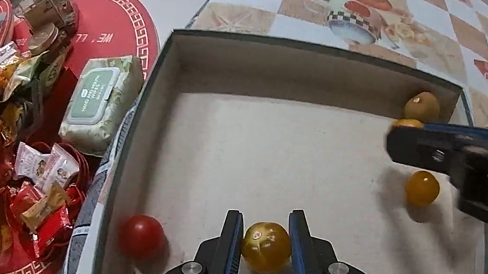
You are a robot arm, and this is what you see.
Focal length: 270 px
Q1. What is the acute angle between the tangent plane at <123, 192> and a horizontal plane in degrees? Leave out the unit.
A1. 86

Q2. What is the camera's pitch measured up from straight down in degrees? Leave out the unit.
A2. 24

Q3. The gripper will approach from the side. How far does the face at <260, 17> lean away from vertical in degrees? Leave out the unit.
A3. 90

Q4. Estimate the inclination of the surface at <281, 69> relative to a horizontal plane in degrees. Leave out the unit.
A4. 79

